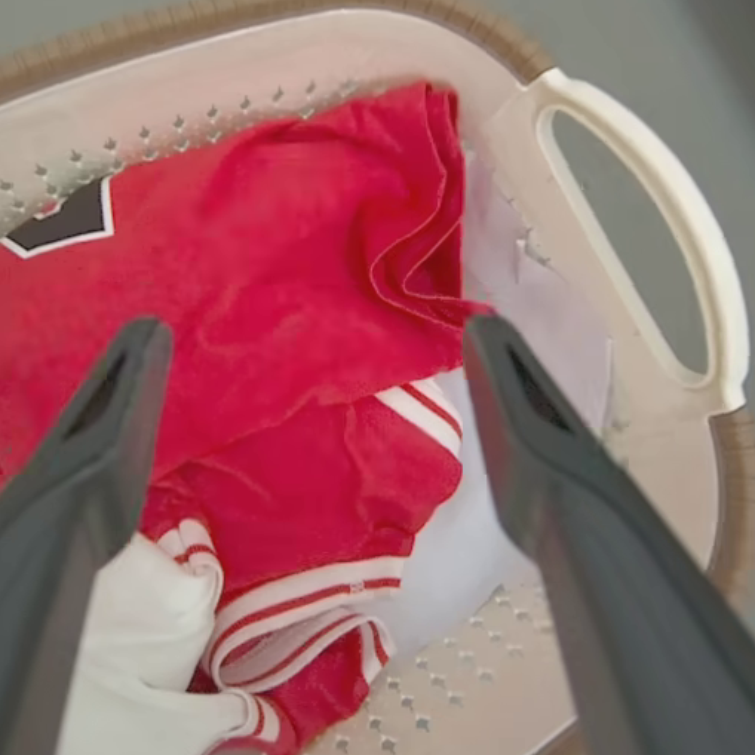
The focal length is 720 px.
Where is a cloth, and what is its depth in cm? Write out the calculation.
Location: (273, 239)
Edge pixels: (168, 159), (350, 713)
Apparent size = √((350 − 168)² + (713 − 159)²) = 583 px
Actual size ≈ 20.1 cm
Depth = focal length × actual size / apparent size = 720 × 20.1 / 583 = 24.8 cm
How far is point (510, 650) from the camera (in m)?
0.237
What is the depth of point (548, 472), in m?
0.077
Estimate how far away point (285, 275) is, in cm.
25.4
